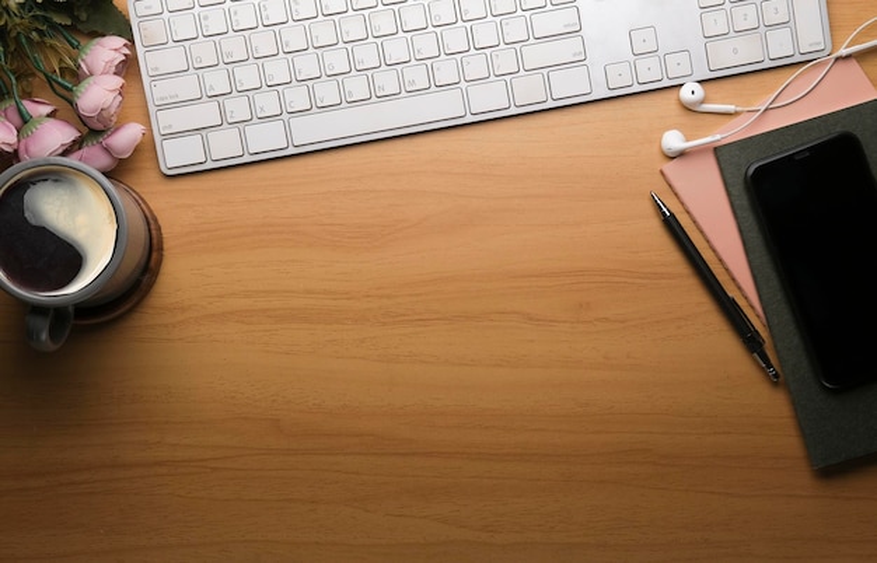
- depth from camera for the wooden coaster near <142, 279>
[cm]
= 82
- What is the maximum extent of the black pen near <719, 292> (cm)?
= 14
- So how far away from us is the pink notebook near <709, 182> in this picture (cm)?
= 83
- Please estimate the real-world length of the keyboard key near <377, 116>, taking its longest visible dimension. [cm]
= 11
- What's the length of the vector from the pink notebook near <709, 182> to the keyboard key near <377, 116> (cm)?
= 21
